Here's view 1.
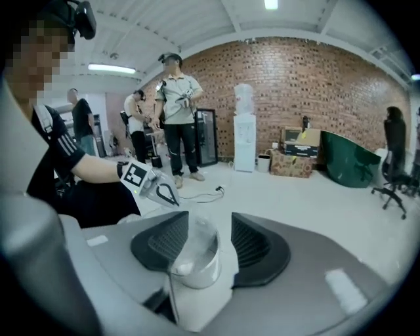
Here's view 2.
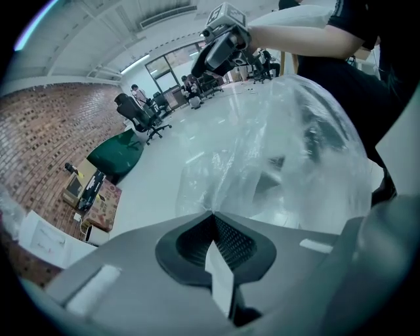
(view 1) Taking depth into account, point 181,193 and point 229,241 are 30 inches apart.
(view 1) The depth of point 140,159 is 67 inches.
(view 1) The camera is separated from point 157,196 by 11 inches.
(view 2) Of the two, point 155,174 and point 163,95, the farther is point 163,95.
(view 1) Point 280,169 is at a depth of 49 inches.
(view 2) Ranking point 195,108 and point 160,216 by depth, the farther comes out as point 195,108.
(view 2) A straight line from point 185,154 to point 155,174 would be 17 inches long.
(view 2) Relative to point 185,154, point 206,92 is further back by 89 inches.
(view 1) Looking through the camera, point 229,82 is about 59 inches away.
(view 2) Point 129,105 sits 52 inches from the camera.
